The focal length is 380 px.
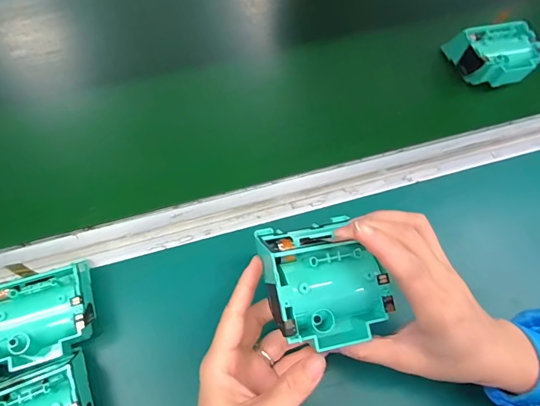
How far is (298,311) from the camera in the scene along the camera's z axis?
0.775ft

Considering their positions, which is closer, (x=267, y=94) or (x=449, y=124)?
(x=449, y=124)

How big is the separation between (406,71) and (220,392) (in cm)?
65.4

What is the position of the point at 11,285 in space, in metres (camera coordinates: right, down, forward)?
(-0.203, 0.064, 0.284)

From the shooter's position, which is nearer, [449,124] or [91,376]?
[91,376]

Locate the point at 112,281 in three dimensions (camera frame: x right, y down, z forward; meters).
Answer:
(-0.137, 0.068, 0.321)

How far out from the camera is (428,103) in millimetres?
706

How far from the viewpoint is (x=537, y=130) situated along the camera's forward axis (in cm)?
44.0

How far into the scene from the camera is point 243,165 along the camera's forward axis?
921 millimetres

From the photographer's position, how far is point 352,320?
0.855 ft

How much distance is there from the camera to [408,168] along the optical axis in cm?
40.2

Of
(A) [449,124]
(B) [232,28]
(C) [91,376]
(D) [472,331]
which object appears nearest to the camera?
(D) [472,331]

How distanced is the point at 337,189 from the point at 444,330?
7.32 inches

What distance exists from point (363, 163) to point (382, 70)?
40.8 centimetres

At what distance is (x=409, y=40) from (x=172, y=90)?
496mm

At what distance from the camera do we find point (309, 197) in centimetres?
37.8

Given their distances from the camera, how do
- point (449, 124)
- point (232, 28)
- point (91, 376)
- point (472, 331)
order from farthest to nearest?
1. point (232, 28)
2. point (449, 124)
3. point (91, 376)
4. point (472, 331)

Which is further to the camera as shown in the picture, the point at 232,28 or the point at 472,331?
the point at 232,28

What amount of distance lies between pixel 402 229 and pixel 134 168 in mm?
782

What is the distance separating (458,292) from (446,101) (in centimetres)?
52.8

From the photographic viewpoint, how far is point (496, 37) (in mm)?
459

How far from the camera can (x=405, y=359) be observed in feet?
0.800

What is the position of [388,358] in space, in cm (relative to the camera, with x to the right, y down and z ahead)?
(7.4, 9.8, 24.6)
